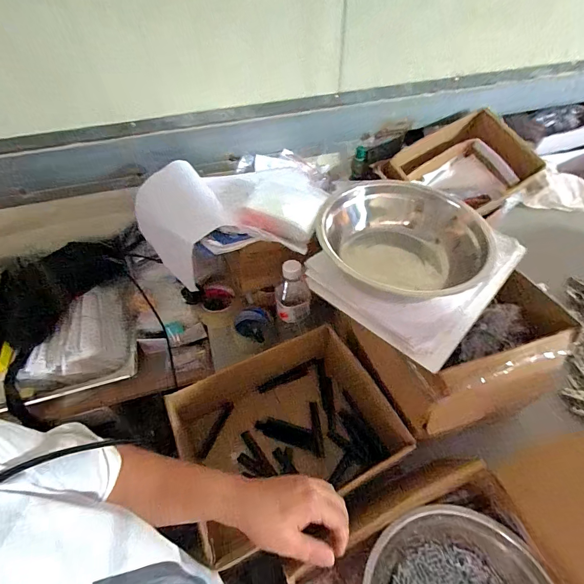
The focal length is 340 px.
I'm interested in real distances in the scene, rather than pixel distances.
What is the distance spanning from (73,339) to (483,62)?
3.741 feet

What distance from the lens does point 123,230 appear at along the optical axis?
83.8 centimetres

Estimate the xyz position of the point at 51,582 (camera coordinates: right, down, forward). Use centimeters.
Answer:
(-14.9, 18.1, 21.4)

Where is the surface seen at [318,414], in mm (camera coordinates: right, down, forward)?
(51, 232, 650)

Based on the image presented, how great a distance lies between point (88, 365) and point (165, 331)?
16.4cm

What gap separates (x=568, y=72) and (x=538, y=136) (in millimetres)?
271

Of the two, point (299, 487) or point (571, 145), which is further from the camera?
point (571, 145)

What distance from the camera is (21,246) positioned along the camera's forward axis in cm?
80.3

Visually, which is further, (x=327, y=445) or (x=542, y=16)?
(x=542, y=16)

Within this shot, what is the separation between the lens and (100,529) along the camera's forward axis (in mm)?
262

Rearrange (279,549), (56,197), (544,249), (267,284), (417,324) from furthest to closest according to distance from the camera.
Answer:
(544,249) > (56,197) > (267,284) > (417,324) > (279,549)

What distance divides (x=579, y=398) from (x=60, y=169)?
43.43 inches

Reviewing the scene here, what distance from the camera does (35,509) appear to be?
0.780 feet

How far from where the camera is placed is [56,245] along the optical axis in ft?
2.714

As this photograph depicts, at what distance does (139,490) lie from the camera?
1.217ft

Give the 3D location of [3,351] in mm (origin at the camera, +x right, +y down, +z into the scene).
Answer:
(-580, 120, 690)

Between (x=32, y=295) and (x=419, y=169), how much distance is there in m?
0.925

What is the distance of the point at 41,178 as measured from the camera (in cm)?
70.9

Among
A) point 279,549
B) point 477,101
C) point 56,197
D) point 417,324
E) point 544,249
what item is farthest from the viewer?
point 544,249

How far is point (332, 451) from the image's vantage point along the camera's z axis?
600 millimetres

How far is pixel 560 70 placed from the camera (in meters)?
0.835

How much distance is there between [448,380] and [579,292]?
1.974 ft

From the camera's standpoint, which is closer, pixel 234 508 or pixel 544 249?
pixel 234 508
